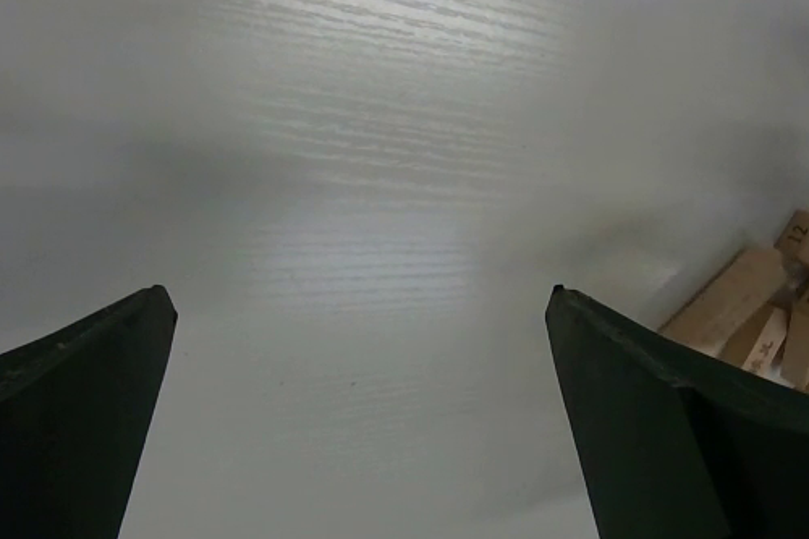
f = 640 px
[request] Relative to where the hand is now, is the wood block at x=808, y=240 left or right? Return JSON.
[reply] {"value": "right"}
[request] Give the depth of the wood block at x=808, y=240 relative to the camera. Use centimeters. Roughly is fine. Return JSON.
[reply] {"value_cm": 33}
